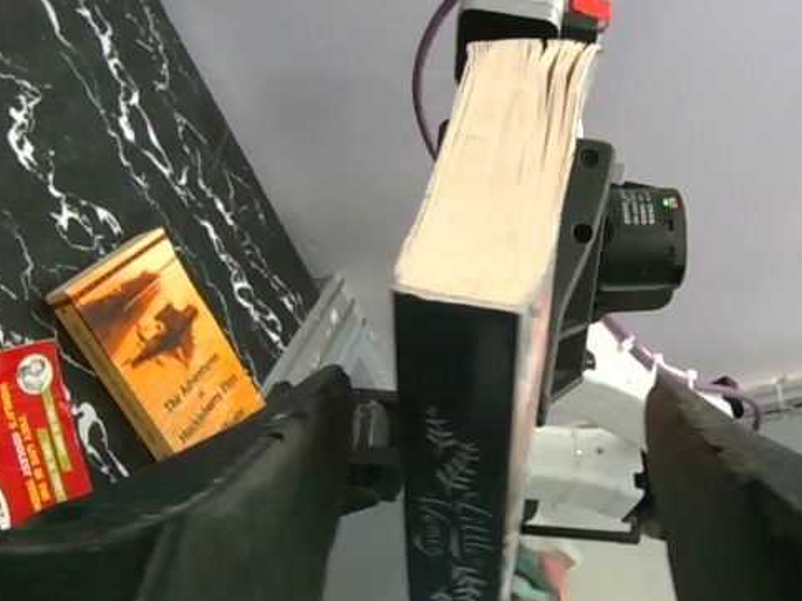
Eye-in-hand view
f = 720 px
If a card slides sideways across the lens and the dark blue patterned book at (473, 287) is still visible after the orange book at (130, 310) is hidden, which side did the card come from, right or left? Left.
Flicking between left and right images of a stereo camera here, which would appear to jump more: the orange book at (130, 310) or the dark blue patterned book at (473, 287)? The dark blue patterned book.
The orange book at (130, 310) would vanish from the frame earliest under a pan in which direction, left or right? Right.
